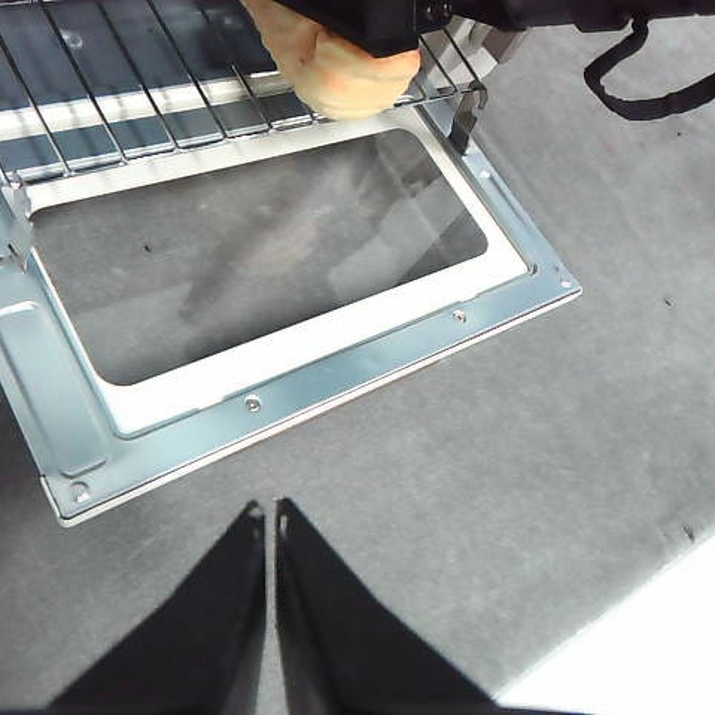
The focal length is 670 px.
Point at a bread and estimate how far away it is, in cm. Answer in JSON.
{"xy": [335, 75], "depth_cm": 29.6}
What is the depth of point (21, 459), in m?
0.27
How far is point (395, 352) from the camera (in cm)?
31.0
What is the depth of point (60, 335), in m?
0.26
